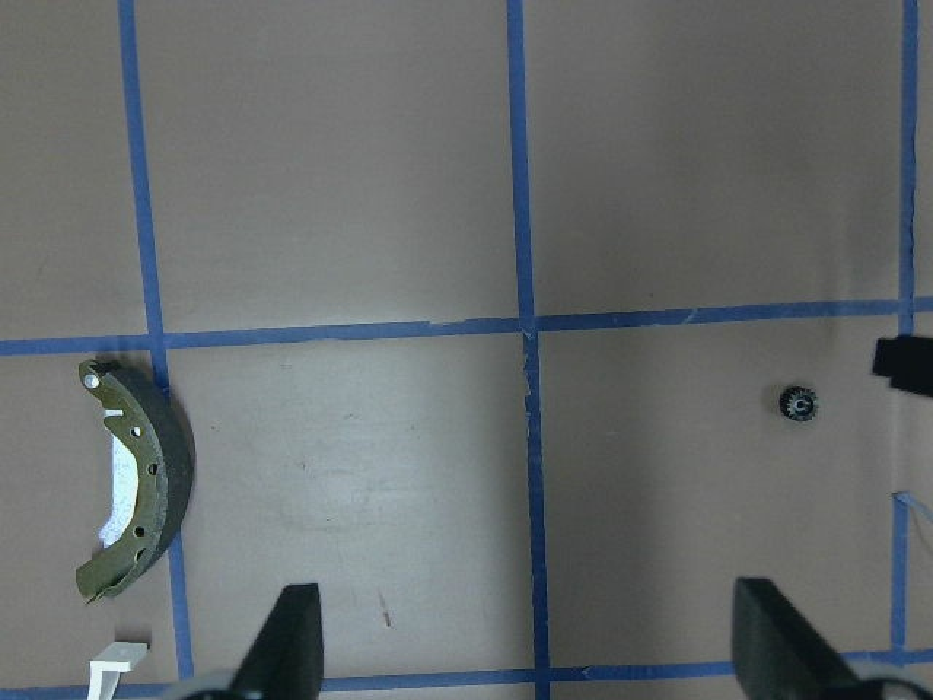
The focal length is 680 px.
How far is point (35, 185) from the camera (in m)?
0.427
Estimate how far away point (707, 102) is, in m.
0.419
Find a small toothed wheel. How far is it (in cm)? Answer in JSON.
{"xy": [798, 401], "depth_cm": 43.3}
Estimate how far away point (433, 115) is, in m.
0.421
